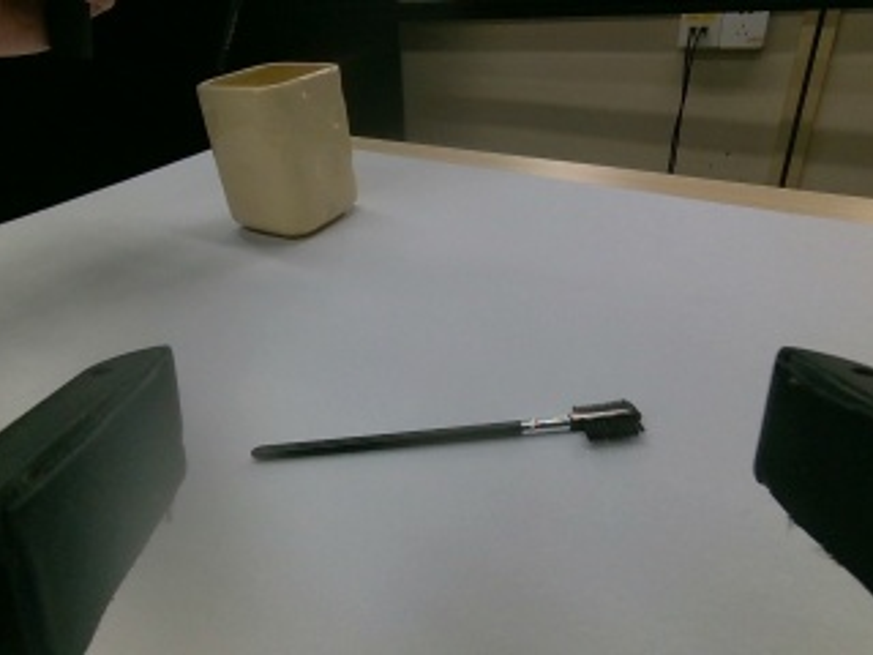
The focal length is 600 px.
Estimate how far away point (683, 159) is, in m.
1.426
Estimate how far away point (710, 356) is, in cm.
27.8
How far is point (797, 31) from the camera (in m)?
1.187
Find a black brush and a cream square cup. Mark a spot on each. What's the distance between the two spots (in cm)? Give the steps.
Black brush: pixel (604, 421), depth: about 24.0 cm
Cream square cup: pixel (271, 105), depth: about 38.6 cm
Difference in the image plane: about 25.0 cm
Depth difference = 38.6 - 24.0 = 14.6 cm
Distance = sqrt(difference in the image plane^2 + depth difference^2) = sqrt(25.0^2 + 14.6^2) = 29.0 cm
